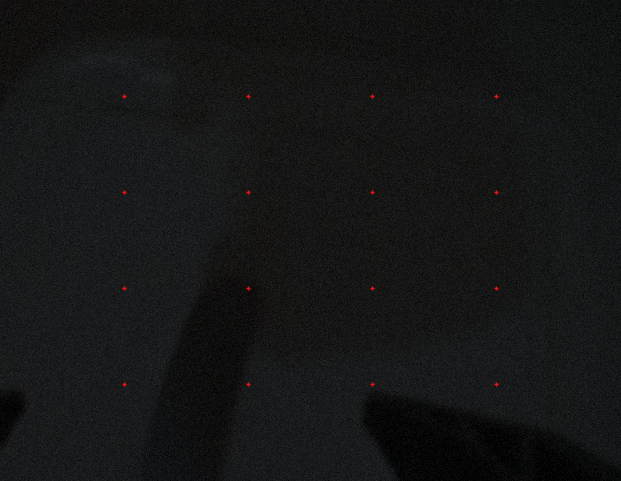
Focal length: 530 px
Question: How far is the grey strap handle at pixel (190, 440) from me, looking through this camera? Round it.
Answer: roughly 16 centimeters

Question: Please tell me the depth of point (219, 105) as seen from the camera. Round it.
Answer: roughly 27 centimeters

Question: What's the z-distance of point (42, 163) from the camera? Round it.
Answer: roughly 25 centimeters

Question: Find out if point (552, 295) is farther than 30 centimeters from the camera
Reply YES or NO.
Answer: NO

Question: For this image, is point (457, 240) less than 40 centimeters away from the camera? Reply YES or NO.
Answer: YES

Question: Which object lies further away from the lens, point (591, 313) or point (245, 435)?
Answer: point (591, 313)

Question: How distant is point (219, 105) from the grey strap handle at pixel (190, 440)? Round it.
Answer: roughly 18 centimeters

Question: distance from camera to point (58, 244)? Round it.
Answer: roughly 23 centimeters

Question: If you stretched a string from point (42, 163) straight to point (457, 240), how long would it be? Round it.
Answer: roughly 20 centimeters

